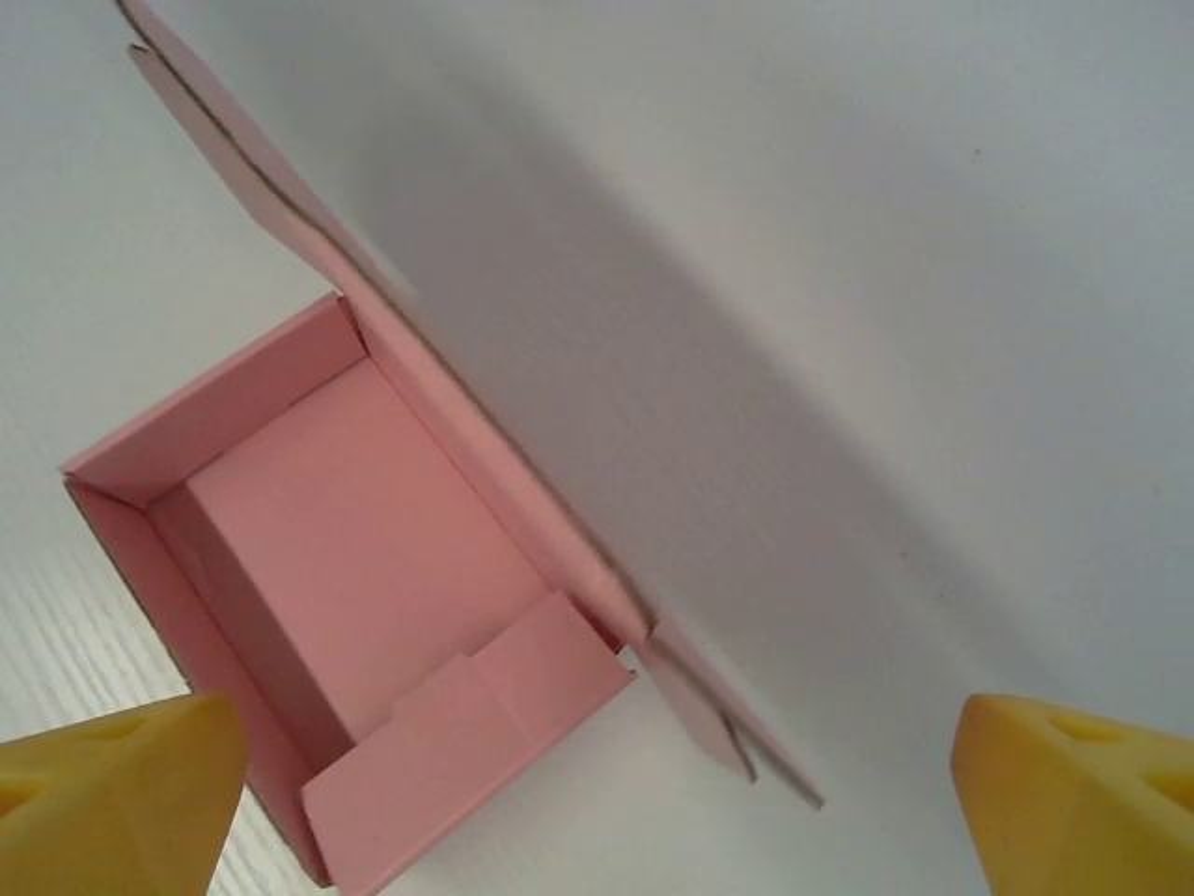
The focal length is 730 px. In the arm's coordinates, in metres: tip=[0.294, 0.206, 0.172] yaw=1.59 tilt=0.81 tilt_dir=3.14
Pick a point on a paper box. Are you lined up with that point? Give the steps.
Paper box: pixel (357, 542)
Spot straight below the gripper: (596, 722)
Offset right in the picture ~ -0.084 m
Offset up in the picture ~ 0.060 m
Picture right, in the arm's axes = (cos(yaw), sin(yaw)) = (cos(1.59), sin(1.59)) = (-0.019, 1.000)
Picture up, in the arm's axes = (-sin(yaw), cos(yaw)) = (-1.000, -0.019)
Move = offset right * picture right + offset up * picture up = -0.084 * (-0.019, 1.000) + 0.060 * (-1.000, -0.019) = (-0.058, -0.085) m
New position = tip + move = (0.294, 0.206) + (-0.058, -0.085) = (0.236, 0.121) m
Distance to move = sqrt((-0.058)**2 + (-0.085)**2) = 0.103 m
Lined up (within 0.02 m)? 0.103 >= 0.02, so no
